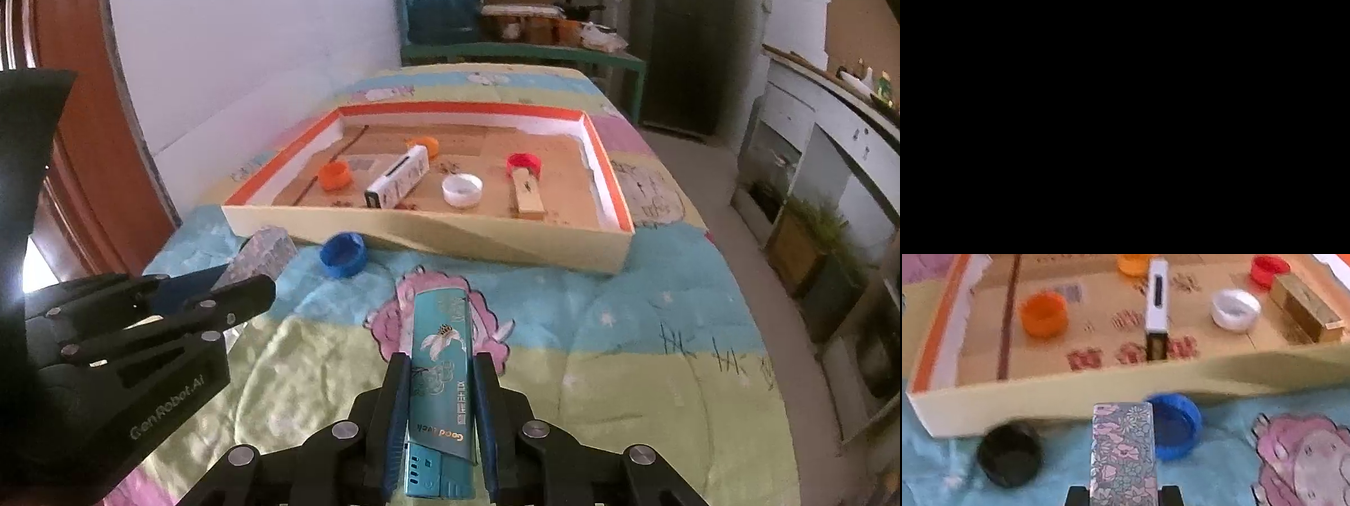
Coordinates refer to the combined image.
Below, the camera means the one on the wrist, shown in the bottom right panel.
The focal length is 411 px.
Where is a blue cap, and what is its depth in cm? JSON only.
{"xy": [1176, 426], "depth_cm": 19.2}
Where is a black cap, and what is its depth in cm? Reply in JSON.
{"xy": [1010, 456], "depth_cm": 18.0}
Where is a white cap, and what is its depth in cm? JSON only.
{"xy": [1235, 308], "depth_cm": 25.7}
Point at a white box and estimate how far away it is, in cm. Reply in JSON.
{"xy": [1157, 301], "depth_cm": 22.8}
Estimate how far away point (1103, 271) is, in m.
0.300
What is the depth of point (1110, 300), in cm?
27.2
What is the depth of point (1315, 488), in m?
0.170
